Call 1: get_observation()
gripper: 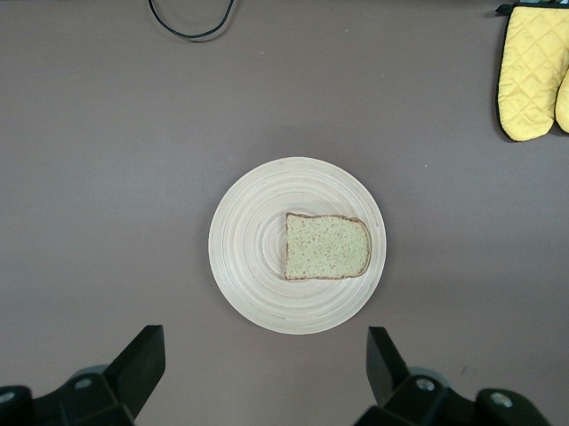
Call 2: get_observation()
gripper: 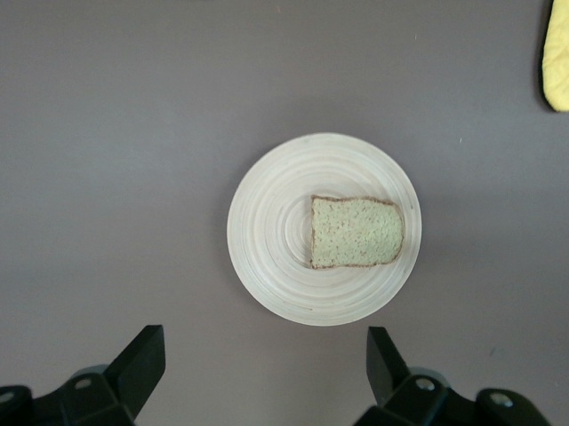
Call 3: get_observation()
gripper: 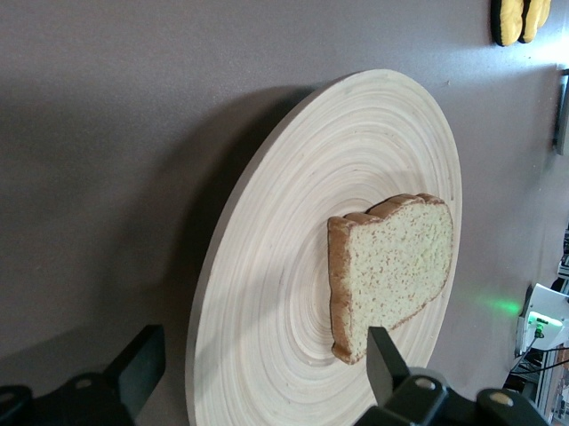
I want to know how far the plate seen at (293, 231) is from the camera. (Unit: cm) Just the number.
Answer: 21.5
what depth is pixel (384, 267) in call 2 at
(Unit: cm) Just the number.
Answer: 54.5
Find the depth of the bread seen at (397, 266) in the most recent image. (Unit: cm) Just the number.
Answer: 28.1
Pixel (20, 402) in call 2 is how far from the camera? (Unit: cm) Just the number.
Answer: 9.5
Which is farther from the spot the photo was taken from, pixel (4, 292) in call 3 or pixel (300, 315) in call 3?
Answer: pixel (300, 315) in call 3
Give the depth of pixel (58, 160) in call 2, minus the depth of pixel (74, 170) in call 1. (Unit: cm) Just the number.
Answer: -8.3
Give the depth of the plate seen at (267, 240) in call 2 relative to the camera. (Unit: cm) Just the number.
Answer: 55.5
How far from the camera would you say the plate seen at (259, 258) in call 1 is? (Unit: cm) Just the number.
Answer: 61.2
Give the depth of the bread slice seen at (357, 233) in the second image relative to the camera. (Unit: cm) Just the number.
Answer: 53.7
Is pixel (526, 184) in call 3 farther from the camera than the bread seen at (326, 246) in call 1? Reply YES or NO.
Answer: YES
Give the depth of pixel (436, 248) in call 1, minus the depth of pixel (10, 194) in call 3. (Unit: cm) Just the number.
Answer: 49.1
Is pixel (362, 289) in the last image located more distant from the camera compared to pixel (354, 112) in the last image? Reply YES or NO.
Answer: YES
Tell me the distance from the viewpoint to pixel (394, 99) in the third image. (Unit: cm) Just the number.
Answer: 23.8
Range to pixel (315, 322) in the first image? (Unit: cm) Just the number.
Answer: 59.9
